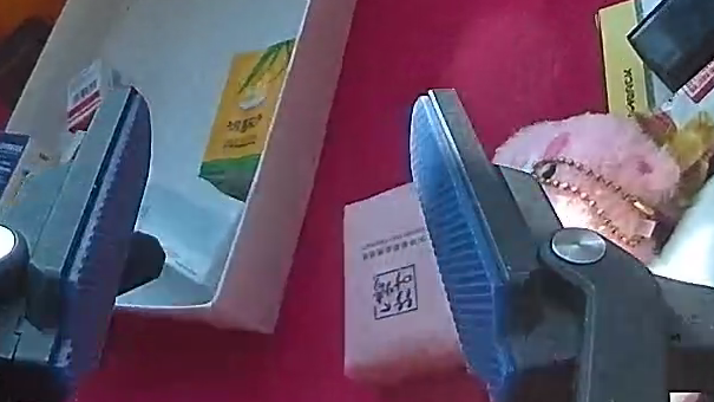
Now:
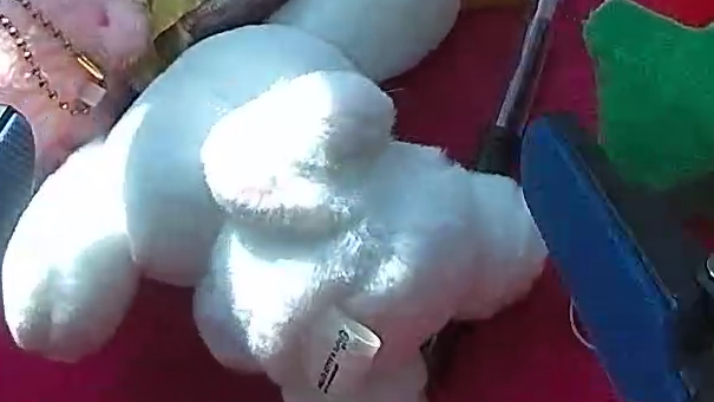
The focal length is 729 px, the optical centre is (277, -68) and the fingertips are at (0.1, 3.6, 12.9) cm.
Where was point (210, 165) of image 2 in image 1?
out of view
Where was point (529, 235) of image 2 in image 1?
out of view
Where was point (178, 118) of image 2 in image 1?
out of view
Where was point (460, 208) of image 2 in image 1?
out of view
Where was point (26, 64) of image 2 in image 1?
[600, 219]
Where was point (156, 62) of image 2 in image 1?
[686, 191]
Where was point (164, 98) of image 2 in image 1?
out of view
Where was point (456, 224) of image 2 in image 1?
out of view
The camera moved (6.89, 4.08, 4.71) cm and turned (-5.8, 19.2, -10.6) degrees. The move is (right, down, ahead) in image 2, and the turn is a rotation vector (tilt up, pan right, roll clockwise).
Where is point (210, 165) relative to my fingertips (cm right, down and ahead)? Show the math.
Match in image 1: out of view, so can't triangulate
Depth by eye ≈ 12.0 cm
Right of the camera ≈ -1.1 cm
Down from the camera ≈ 4.0 cm
From the fingertips = (right, down, depth) − fingertips = (-1.1, 4.0, 12.0) − (0.1, 3.6, 12.9) = (-1.2, 0.4, -0.9) cm
Would the fingertips close on that exact spot? yes
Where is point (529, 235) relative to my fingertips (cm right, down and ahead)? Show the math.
Match in image 1: out of view, so can't triangulate
Depth by eye ≈ 12.2 cm
Right of the camera ≈ 4.7 cm
Down from the camera ≈ 5.7 cm
From the fingertips = (right, down, depth) − fingertips = (4.7, 5.7, 12.2) − (0.1, 3.6, 12.9) = (4.6, 2.1, -0.7) cm
Would the fingertips close on that exact spot? maybe
